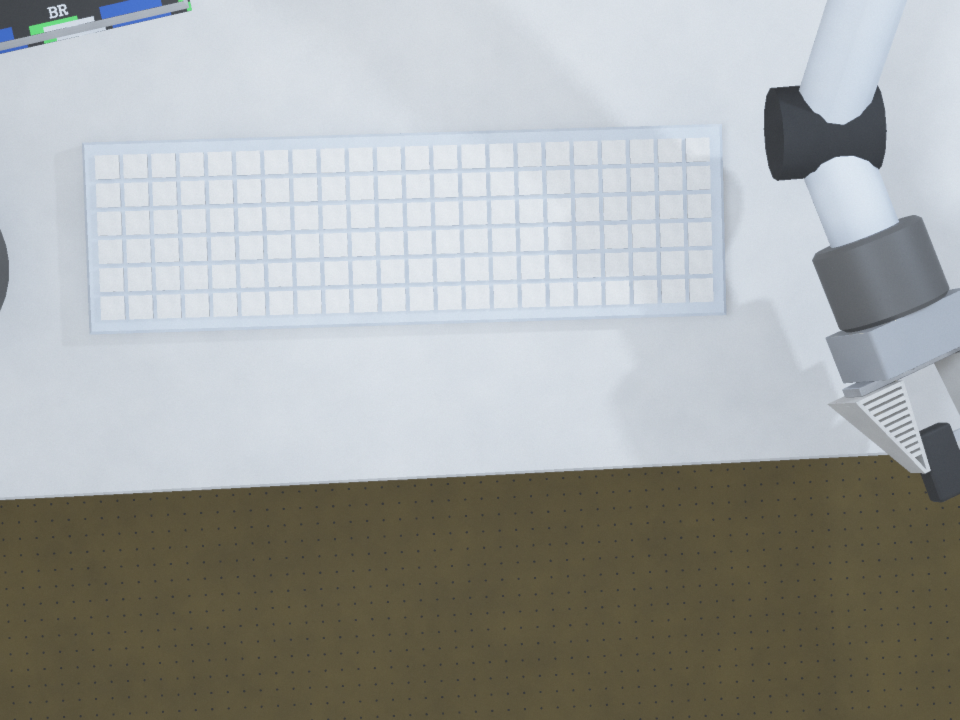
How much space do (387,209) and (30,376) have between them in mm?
272

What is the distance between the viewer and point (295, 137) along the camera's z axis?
1017 mm

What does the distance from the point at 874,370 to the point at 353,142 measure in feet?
1.228

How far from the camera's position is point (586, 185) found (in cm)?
101.6

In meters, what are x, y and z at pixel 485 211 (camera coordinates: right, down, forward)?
(0.004, -0.100, 1.016)

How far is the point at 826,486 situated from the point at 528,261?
95.3 cm

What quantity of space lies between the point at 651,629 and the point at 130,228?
1.047 metres

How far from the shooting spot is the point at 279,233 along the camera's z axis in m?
1.018

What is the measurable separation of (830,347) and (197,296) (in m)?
0.420

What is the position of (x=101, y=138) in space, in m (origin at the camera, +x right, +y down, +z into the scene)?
(-0.259, -0.152, 1.028)

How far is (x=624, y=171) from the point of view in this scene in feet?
3.333

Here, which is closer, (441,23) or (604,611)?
(441,23)

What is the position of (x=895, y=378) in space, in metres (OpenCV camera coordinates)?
(0.256, 0.011, 0.925)

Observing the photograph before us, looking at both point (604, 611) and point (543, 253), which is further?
point (604, 611)

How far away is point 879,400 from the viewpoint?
914 mm

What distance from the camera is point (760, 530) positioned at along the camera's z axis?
185.7cm

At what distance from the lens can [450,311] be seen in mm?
1021

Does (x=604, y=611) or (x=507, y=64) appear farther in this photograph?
(x=604, y=611)

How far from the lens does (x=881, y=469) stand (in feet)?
6.088

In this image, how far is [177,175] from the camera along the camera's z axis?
1015 millimetres

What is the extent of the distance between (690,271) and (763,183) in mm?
82
